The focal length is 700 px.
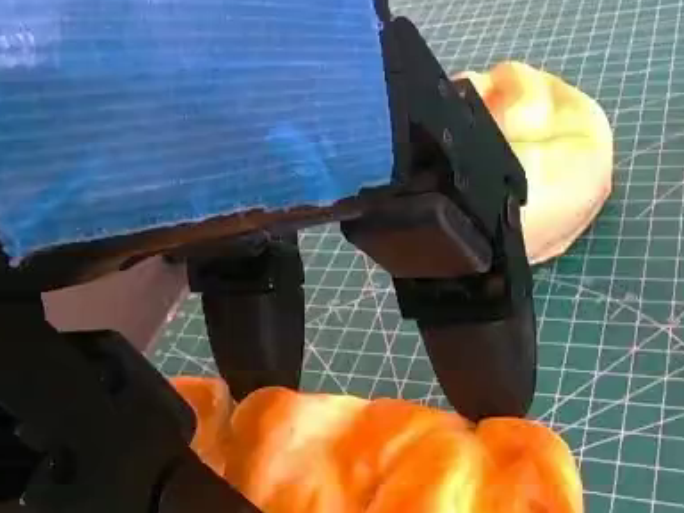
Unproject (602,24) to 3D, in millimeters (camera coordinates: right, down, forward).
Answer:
(128, -113, 344)

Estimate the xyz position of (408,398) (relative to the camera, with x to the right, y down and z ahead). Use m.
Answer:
(0.021, 0.044, 0.212)

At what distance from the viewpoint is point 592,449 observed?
179 mm

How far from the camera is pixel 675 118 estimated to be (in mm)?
271

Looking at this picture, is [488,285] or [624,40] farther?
[624,40]

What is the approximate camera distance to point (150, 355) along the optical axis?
26.6cm

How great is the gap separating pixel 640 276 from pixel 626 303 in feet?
0.040

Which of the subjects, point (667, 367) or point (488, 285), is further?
point (667, 367)

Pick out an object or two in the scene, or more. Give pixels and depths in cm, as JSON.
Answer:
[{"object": "round pale bread roll", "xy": [553, 152], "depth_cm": 21.9}]

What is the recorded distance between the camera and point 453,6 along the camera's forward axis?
0.412m

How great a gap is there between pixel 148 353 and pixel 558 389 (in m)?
0.153

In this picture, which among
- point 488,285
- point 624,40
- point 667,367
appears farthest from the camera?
point 624,40

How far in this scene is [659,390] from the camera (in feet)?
0.607

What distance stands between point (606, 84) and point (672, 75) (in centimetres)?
2.7

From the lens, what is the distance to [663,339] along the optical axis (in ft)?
0.646

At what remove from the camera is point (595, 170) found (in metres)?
0.223

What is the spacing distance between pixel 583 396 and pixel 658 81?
16.6 cm

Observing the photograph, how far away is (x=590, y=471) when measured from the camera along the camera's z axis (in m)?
0.175
